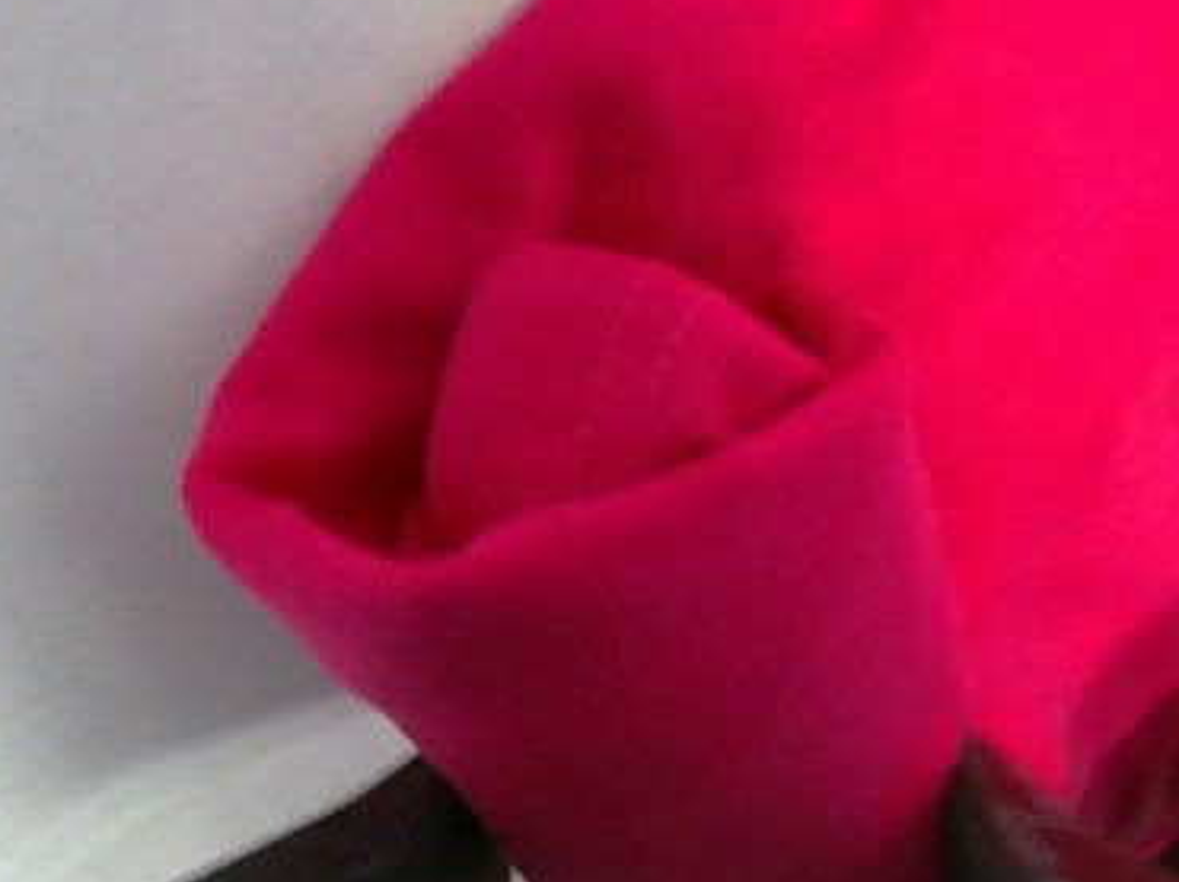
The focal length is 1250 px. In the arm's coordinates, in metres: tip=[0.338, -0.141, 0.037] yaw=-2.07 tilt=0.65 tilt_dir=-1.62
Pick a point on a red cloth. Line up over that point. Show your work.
Red cloth: at (823, 173)
Going straight down, the gripper lands at: (723, 742)
Error right in the image ≈ 0.023 m
Error up in the image ≈ 0.059 m
Image right, in the arm's axes = (cos(yaw), sin(yaw)) = (cos(-2.07), sin(-2.07)) = (-0.479, -0.878)
Image up, in the arm's axes = (-sin(yaw), cos(yaw)) = (0.878, -0.479)
Move = error right * image right + error up * image up = 0.023 * (-0.479, -0.878) + 0.059 * (0.878, -0.479) = (0.041, -0.048) m
Target = tip + move = (0.338, -0.141) + (0.041, -0.048) = (0.379, -0.189) m
Length of the move = sqrt(0.041^2 + (-0.048)^2) = 0.063 m
Lined up already (within 0.02 m)? 0.063 >= 0.02, so no
